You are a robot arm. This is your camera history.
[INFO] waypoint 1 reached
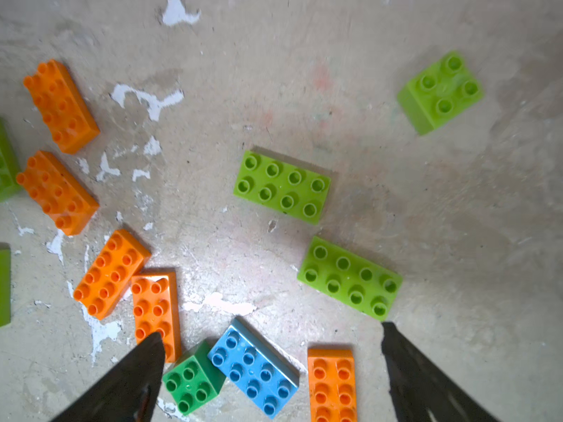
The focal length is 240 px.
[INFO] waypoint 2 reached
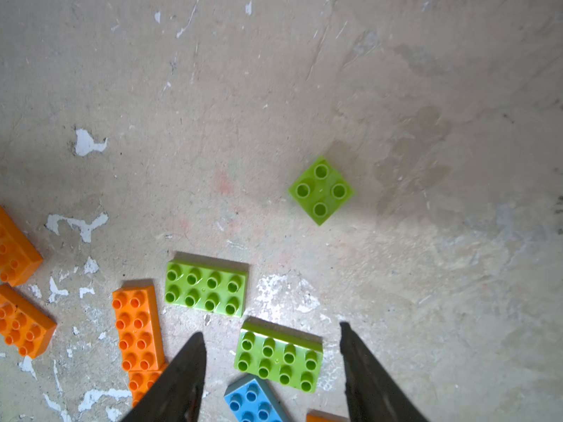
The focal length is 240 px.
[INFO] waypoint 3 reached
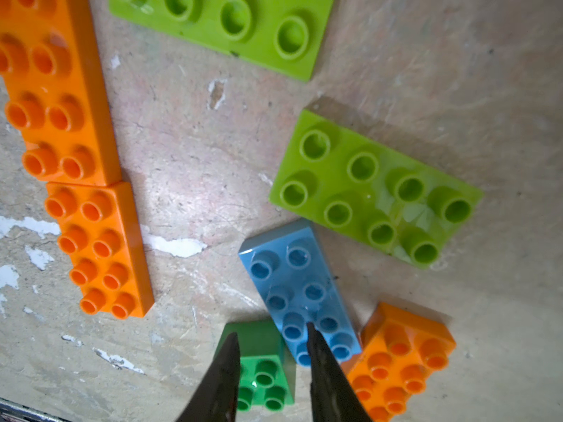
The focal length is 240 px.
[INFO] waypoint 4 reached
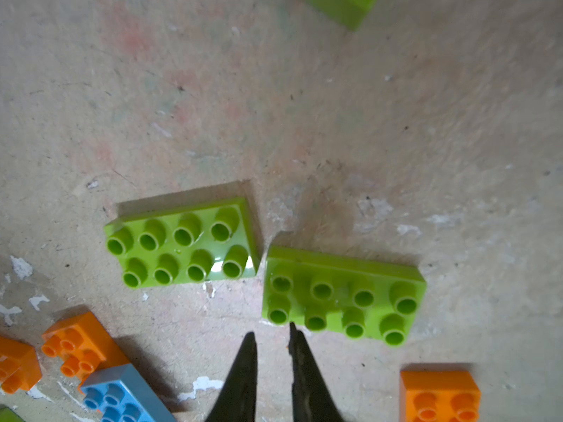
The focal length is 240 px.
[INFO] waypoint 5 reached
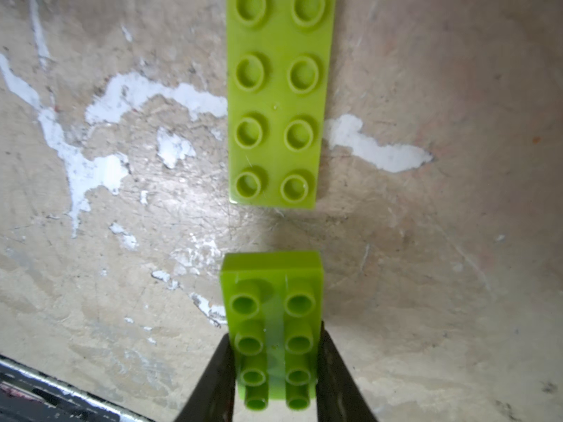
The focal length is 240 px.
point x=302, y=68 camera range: 0.071 meters
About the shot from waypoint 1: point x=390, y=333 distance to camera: 0.095 meters
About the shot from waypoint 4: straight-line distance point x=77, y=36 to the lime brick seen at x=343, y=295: 0.136 meters
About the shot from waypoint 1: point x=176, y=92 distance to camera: 0.181 meters
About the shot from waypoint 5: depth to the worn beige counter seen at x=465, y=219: 0.094 meters
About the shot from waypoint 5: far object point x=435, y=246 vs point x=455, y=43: Point x=435, y=246
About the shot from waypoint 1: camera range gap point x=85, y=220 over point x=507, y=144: 0.029 meters
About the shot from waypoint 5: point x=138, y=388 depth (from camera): 0.135 meters
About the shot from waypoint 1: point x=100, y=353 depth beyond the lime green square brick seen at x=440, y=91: 0.052 meters
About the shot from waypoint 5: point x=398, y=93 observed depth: 0.082 meters
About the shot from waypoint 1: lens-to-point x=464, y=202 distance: 0.164 meters
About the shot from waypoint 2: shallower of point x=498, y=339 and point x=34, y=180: Point x=498, y=339
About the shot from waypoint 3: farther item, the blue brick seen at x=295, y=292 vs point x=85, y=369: Point x=85, y=369
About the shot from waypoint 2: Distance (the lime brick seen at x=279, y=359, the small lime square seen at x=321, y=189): 0.123 meters
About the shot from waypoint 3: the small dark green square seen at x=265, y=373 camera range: 0.103 meters
